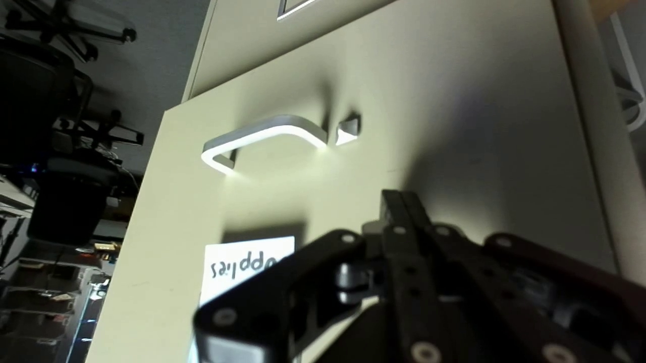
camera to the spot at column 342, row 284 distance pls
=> 12.1 cm
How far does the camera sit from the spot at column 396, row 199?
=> 15.8 cm
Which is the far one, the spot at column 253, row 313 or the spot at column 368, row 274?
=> the spot at column 368, row 274
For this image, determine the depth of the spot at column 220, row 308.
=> 8.8 cm
